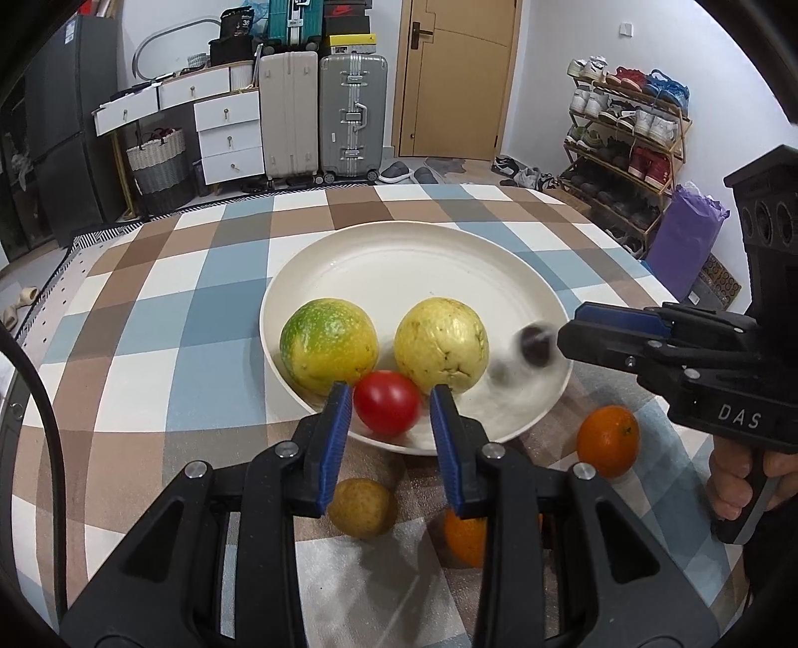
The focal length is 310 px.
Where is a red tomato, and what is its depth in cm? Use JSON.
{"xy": [386, 399], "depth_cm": 14.9}
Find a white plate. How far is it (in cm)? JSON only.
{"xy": [386, 266], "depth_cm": 27.8}
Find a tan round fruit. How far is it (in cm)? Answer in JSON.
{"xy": [364, 509], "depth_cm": 11.5}
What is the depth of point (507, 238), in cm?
35.7
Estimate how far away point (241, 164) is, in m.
1.529
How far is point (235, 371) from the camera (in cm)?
19.5
